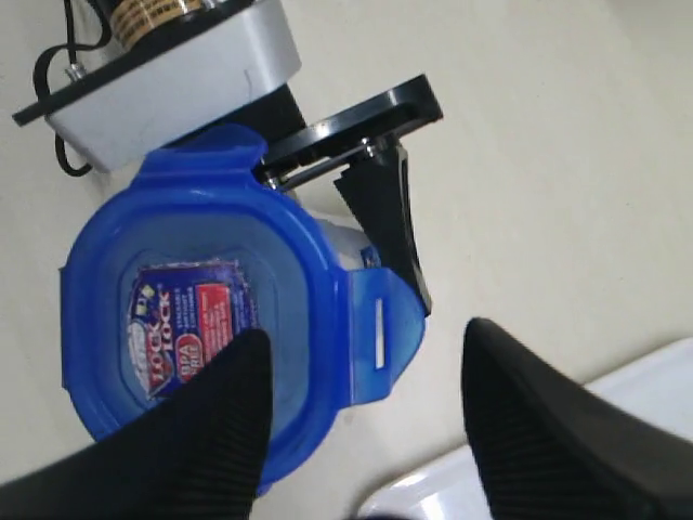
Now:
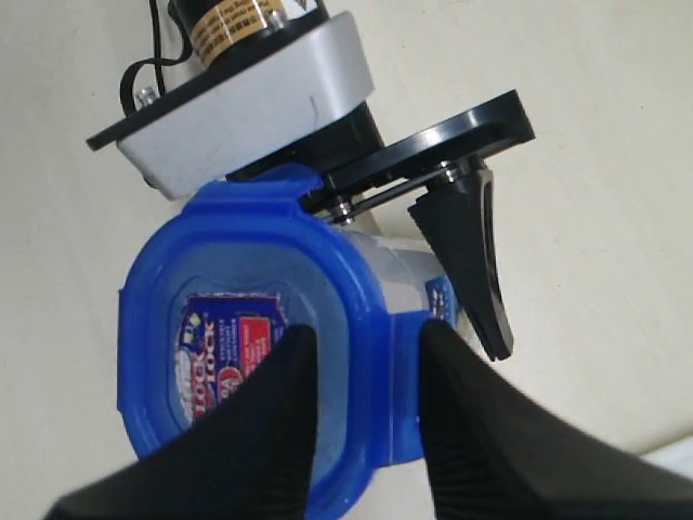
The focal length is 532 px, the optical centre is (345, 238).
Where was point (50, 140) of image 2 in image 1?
out of view
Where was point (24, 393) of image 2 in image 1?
out of view
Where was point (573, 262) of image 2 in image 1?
[477, 234]
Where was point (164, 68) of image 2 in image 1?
[79, 54]
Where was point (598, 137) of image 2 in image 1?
[494, 122]
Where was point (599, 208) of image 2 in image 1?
[497, 185]
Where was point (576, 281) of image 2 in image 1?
[481, 250]
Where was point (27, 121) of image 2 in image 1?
out of view
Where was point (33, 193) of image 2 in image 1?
out of view
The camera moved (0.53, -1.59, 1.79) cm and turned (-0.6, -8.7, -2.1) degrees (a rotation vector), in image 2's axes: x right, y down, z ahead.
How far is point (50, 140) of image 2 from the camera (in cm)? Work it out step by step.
Same point in image 1: out of view, so can't triangulate
Depth ≈ 31.5 cm
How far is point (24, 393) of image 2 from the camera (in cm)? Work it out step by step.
Same point in image 1: out of view, so can't triangulate
Depth ≈ 29.4 cm
